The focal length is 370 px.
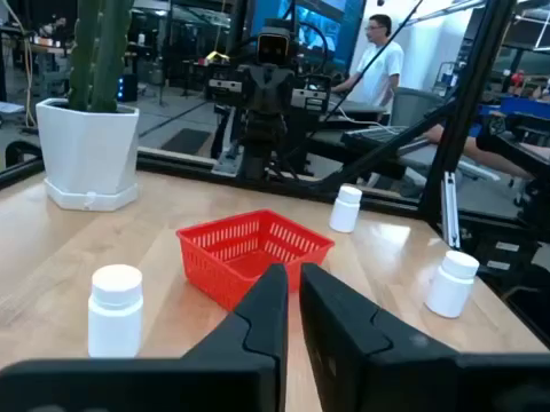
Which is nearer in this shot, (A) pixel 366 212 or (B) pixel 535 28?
(A) pixel 366 212

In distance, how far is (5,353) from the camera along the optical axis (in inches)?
10.72

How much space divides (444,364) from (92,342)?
302 mm

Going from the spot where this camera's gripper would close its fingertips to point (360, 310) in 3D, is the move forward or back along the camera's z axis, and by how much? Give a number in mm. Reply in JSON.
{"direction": "back", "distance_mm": 36}

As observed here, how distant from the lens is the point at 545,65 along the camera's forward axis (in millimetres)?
4196

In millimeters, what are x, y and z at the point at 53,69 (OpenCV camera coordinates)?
(-2621, -1619, 4236)

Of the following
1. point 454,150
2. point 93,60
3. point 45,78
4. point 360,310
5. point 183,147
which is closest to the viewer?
point 360,310

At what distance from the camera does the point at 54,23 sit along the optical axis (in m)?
3.89

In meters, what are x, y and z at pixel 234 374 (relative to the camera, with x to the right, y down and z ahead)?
(-0.004, 0.016, 0.034)

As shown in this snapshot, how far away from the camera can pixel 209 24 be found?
13.795 ft

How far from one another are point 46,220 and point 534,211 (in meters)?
0.89

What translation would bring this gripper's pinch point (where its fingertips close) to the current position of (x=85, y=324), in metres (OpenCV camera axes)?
(-0.172, 0.085, 0.207)

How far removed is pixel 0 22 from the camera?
3.53m

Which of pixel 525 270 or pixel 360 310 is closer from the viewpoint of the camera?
pixel 360 310

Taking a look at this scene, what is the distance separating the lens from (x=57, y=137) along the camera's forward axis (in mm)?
477

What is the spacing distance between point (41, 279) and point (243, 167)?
1.470ft

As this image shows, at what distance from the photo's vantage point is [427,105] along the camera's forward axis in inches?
77.93

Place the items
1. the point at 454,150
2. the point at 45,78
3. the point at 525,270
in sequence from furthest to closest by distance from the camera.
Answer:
1. the point at 45,78
2. the point at 525,270
3. the point at 454,150

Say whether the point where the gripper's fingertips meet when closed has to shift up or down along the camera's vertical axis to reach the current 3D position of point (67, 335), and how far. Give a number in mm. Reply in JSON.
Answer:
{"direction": "down", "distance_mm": 89}

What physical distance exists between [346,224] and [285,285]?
0.55 meters

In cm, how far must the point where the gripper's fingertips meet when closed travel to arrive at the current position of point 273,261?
37.8

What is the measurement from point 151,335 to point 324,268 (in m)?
0.25

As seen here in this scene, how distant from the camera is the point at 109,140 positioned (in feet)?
1.62

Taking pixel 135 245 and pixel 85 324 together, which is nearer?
pixel 85 324

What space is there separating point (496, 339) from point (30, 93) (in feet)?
15.59

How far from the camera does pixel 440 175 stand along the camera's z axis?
731 millimetres

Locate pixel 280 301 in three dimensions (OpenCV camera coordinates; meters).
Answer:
(0.001, 0.021, 0.080)
